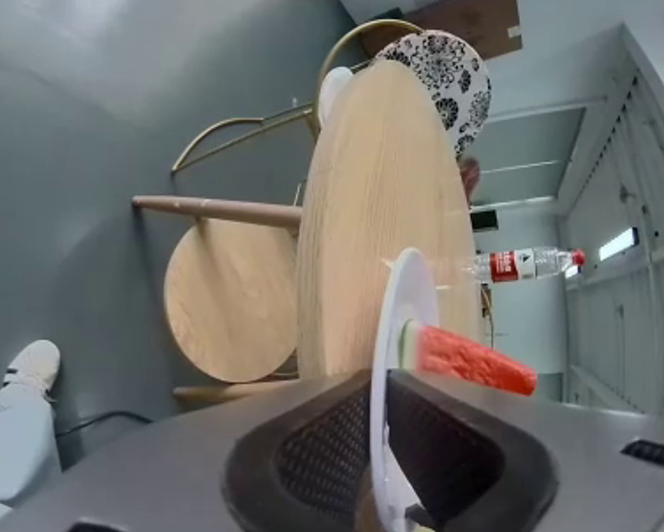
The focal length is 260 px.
- Can you see the slice? Return a boolean.
- True
- Tell me which of the spot at (210,57) and the spot at (508,189) sits nearer to the lens.
- The spot at (210,57).
